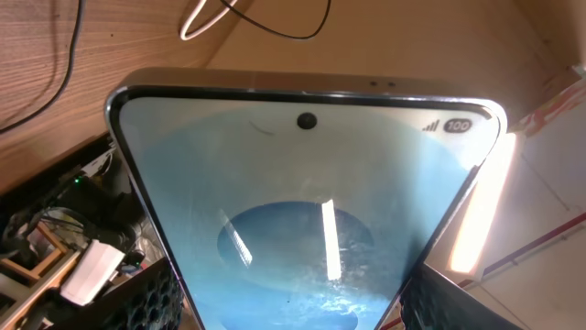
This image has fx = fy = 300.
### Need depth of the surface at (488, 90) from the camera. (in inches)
It's 32.2 inches away.

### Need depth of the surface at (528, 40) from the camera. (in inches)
It's 29.3 inches away.

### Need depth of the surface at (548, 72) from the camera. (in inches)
It's 30.6 inches away.

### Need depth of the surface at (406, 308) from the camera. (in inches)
It's 3.6 inches away.

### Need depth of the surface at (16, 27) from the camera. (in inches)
It's 8.1 inches away.

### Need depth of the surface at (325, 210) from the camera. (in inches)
It's 2.7 inches away.

